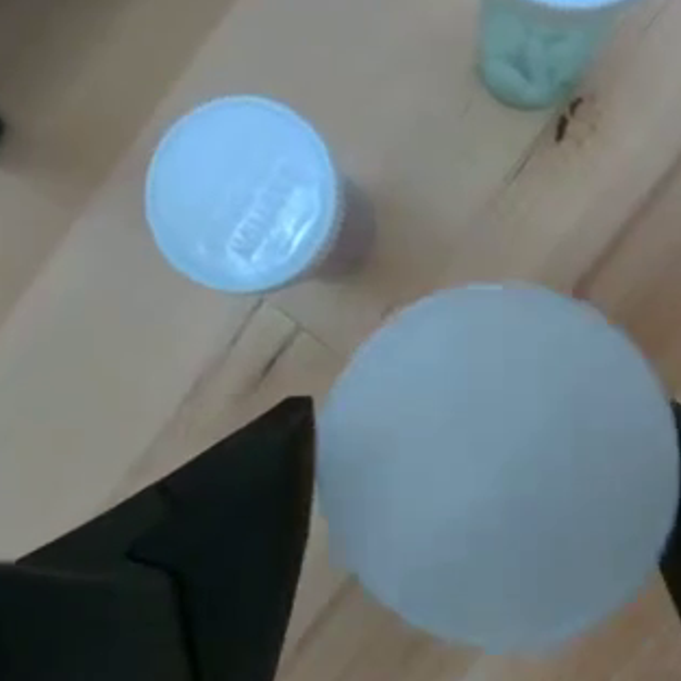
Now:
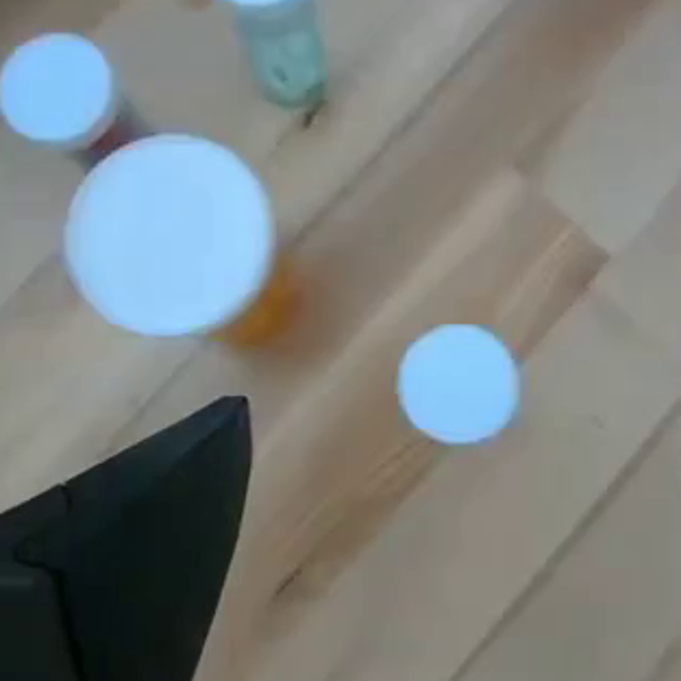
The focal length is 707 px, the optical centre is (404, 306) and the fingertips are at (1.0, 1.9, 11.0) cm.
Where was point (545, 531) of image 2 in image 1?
out of view
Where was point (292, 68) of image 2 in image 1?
[543, 59]
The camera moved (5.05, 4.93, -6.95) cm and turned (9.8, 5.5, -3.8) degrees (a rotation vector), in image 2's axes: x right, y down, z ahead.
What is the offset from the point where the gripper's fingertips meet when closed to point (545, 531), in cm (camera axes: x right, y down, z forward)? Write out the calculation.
In image 1: out of view, so can't triangulate
Depth: about 20.8 cm
Right of the camera = (x - centre x) * depth / focal length = (545 - 404) * 20.8 / 707 = 4.1 cm
Down from the camera = (y - centre y) * depth / focal length = (531 - 306) * 20.8 / 707 = 6.6 cm
Offset = (right, down, depth) - fingertips = (4.1, 6.6, 20.8) - (1.0, 1.9, 11.0) = (3.1, 4.7, 9.8) cm
Would the fingertips close on that exact spot? no
